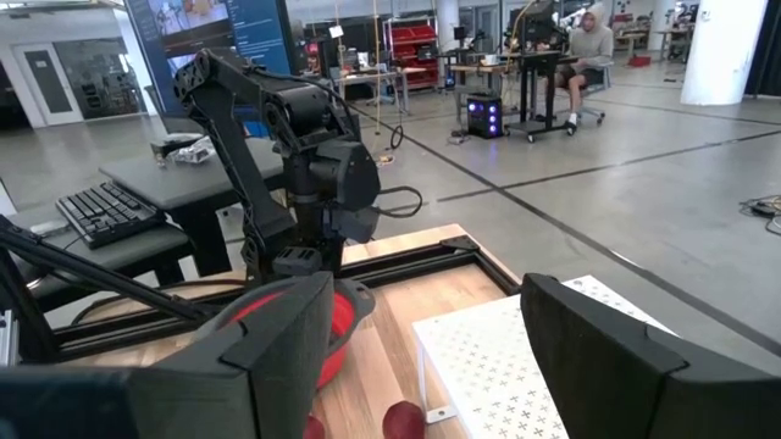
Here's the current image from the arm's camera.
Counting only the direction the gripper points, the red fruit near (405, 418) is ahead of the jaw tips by 22.2 cm.
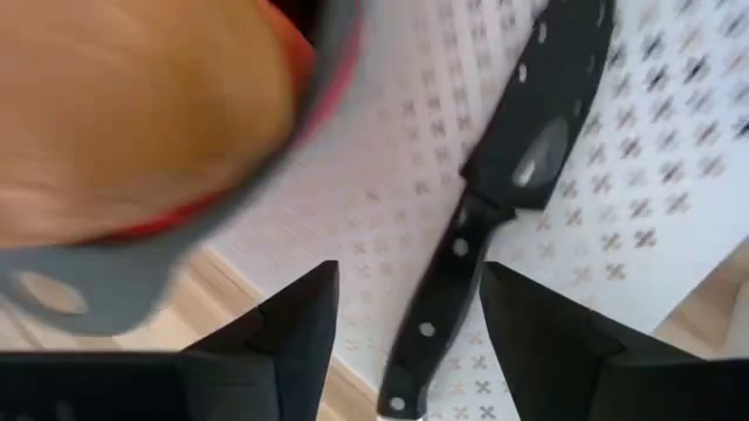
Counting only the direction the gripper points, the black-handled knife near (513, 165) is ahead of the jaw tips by 4.3 cm.
